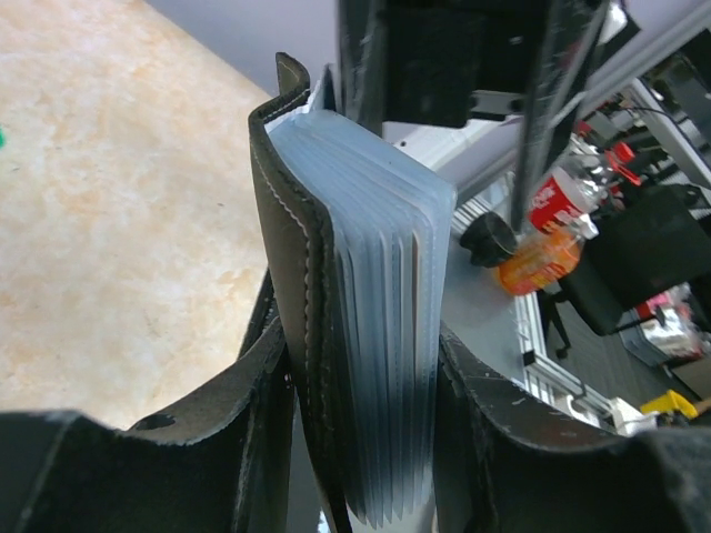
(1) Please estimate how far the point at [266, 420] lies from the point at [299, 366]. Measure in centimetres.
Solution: 2.5 centimetres.
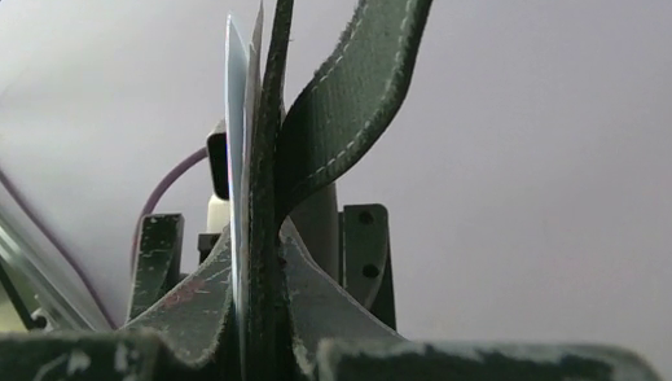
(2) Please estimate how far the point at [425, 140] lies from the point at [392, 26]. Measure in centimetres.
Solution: 59.4 centimetres.
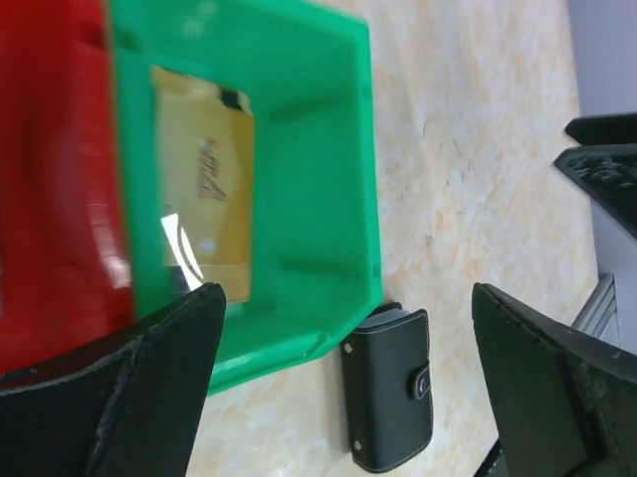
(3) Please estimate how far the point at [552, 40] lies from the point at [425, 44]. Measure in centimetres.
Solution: 30.8 centimetres.
